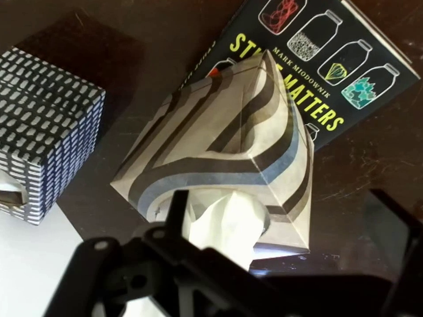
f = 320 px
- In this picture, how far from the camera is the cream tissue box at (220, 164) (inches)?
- The camera is 8 in from the cream tissue box at (220, 164).
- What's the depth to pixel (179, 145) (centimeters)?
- Roughly 23 cm from the viewpoint.
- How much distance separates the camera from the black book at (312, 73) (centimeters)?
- 28 cm.
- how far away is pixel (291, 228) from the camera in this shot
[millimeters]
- Close to 222 mm.
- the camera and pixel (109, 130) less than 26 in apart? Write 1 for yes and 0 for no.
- 1
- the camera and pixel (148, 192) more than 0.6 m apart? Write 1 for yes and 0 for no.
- 0
